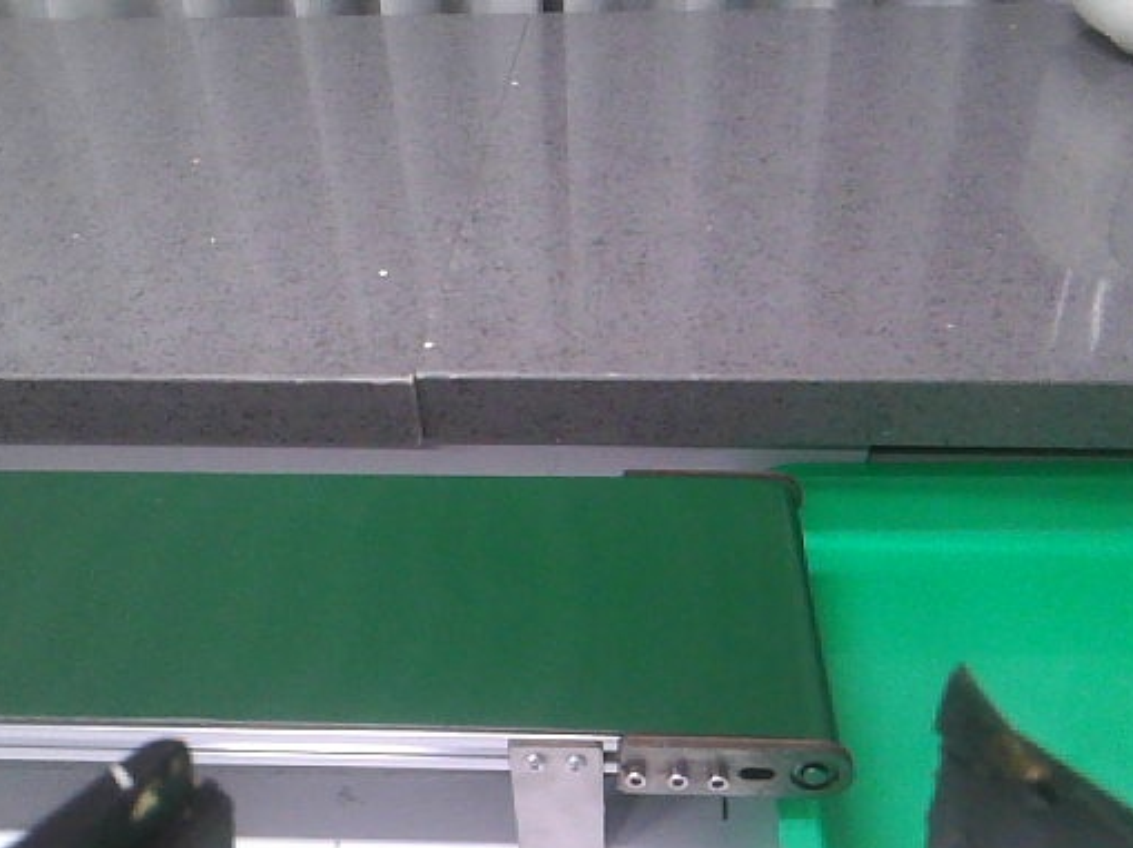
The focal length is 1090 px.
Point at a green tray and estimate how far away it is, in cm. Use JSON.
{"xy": [1098, 590], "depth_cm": 53.1}
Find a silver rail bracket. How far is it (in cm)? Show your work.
Position in the image: (559, 773)
Edges: (515, 797), (604, 797)
Span in pixels = 604 − 515 = 89 px
Physical span ≈ 3.3 cm
Depth = focal length × physical span / span in pixels = 1090 × 3.3 / 89 = 40.4 cm
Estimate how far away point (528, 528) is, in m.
0.475
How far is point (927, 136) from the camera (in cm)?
74.8
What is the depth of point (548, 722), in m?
0.392
